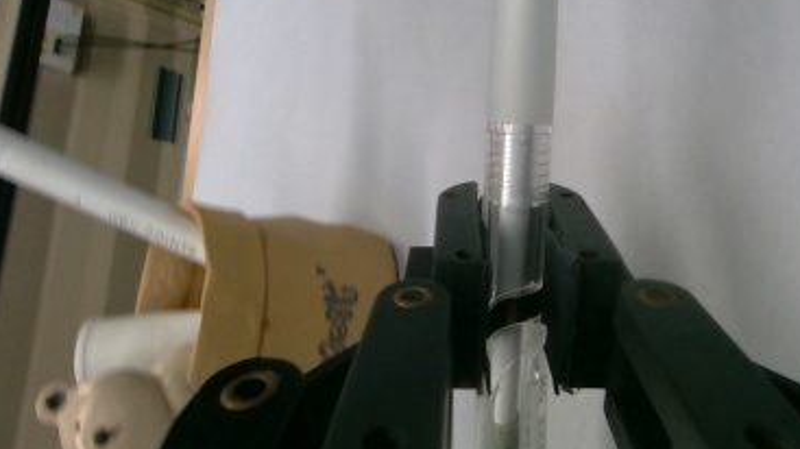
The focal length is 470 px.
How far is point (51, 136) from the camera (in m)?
1.136
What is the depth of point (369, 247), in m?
0.187
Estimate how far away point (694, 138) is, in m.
0.125
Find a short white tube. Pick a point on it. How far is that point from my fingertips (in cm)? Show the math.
Where the fingertips would meet: at (499, 223), depth ≈ 11.2 cm
Short white tube: at (35, 168), depth ≈ 14.5 cm
Forward = object depth − fingertip depth = 14.5 − 11.2 = 3.3 cm
Right of the fingertips ≈ -14.0 cm
Down from the fingertips ≈ -1.5 cm
Total distance = √(forward² + right² + down²) = √(3.3² + (-14.0)² + (-1.5)²) = 14.5 cm
